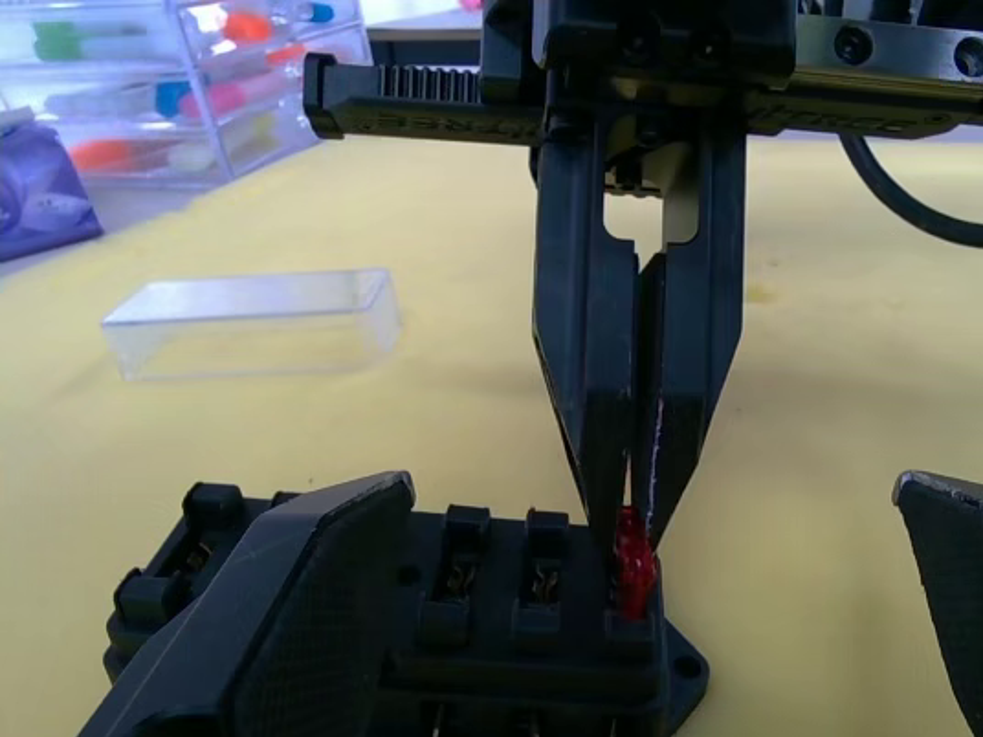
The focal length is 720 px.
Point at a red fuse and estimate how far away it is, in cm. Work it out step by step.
Location: (633, 550)
Edges: (635, 510), (635, 618)
Apparent span = 618 − 510 = 108 px
Actual span ≈ 1.8 cm
Depth = focal length × actual span / apparent span = 720 × 1.8 / 108 = 12.0 cm
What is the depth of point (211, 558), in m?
0.135
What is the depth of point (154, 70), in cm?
50.2
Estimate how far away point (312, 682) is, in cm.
6.9
